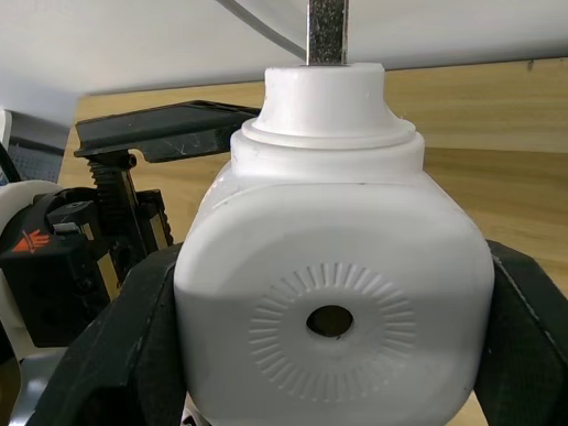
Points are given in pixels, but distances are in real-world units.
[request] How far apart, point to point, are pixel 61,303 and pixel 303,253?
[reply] Approximately 3.5 in.
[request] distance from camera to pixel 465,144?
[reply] Approximately 10.5 in.
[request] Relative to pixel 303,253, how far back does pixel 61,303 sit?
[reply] My estimate is 2.1 in.
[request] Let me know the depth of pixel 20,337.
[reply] I'd estimate 5.0 in.
